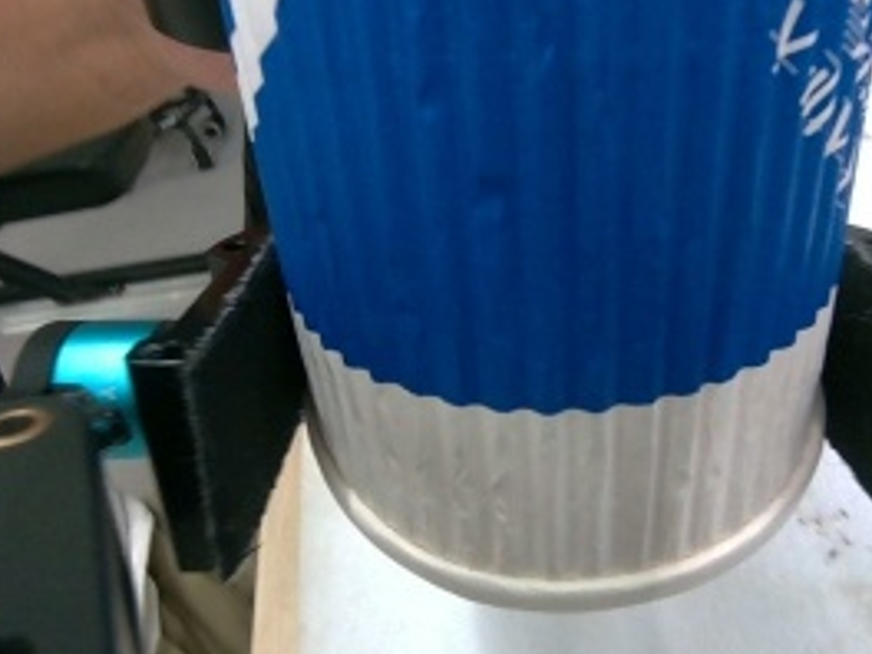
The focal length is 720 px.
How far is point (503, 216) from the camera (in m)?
0.063
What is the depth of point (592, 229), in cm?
6.3
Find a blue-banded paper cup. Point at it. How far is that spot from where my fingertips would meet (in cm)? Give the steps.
Where the fingertips would meet: at (548, 348), depth ≈ 11.2 cm
Blue-banded paper cup: at (556, 84), depth ≈ 5.7 cm
Ahead = object depth - fingertip depth = 5.7 - 11.2 = -5.5 cm
Right of the fingertips ≈ -0.4 cm
Down from the fingertips ≈ -2.4 cm
Distance = √(ahead² + right² + down²) = √((-5.5)² + (-0.4)² + (-2.4)²) = 6.0 cm
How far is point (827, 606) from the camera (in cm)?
18.0
